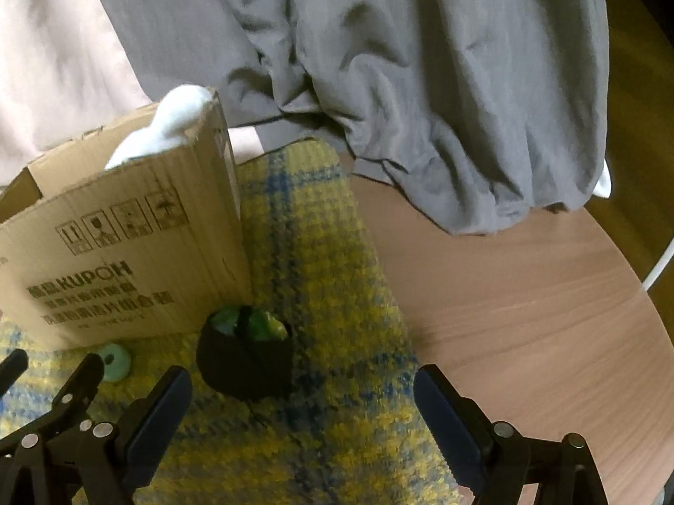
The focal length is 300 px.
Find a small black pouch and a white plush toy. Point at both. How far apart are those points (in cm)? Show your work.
Small black pouch: at (245, 359), depth ≈ 15.7 cm
White plush toy: at (169, 120), depth ≈ 14.8 cm
Difference across the image ≈ 15.1 cm
Depth difference = 15.7 - 14.8 = 0.9 cm
Distance = √(difference across the image² + depth difference²) = √(15.1² + 0.9²) = 15.1 cm
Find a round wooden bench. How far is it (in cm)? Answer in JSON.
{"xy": [513, 316], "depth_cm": 21.6}
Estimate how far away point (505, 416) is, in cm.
16.5
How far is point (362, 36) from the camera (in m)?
0.245
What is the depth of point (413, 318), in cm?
22.7
